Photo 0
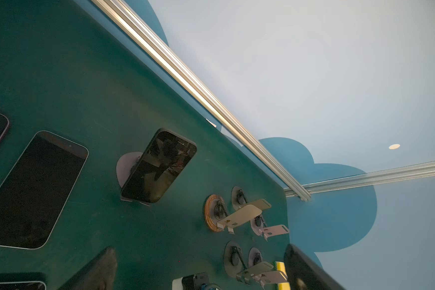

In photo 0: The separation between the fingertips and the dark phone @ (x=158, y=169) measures 0.19 m.
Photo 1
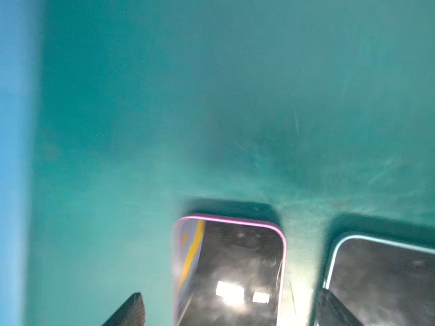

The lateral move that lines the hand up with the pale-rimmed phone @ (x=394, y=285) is 0.10 m right.
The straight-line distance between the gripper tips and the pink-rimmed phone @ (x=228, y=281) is 0.06 m.
